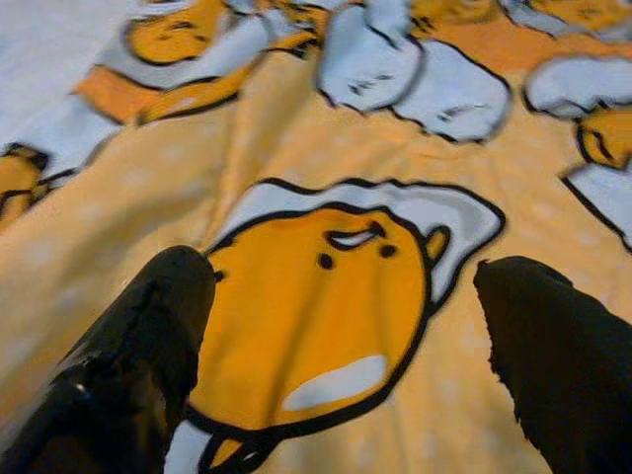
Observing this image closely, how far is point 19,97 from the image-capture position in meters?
0.334

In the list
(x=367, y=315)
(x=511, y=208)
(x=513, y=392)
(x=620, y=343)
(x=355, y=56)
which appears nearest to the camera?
(x=620, y=343)

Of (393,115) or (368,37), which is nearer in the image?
(393,115)

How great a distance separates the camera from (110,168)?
20.7 centimetres

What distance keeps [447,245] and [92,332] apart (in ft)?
0.625

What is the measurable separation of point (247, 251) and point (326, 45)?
0.716ft

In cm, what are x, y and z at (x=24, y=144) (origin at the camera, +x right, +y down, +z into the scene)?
(-21.1, -6.5, 28.9)

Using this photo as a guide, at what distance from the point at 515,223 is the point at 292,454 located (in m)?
0.172

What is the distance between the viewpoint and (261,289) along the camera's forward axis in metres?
0.195

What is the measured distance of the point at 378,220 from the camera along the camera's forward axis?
0.232m

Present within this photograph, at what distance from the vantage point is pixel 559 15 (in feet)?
1.344

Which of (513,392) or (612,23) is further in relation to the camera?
(612,23)

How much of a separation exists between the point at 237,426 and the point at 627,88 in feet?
1.217

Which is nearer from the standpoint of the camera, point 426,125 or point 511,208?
point 511,208

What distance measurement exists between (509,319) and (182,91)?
0.245 metres

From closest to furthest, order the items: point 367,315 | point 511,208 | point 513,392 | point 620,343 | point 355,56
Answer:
point 620,343, point 513,392, point 367,315, point 511,208, point 355,56

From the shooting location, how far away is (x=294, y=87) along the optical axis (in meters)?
0.302

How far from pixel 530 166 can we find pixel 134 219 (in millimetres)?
243

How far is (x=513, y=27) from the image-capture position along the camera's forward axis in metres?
0.391

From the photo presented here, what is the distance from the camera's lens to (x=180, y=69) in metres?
0.339

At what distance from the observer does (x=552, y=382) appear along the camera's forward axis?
0.241 feet

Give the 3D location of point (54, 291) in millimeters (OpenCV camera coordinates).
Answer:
(-113, 25, 172)

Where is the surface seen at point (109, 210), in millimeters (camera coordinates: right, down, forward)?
(-100, -11, 194)
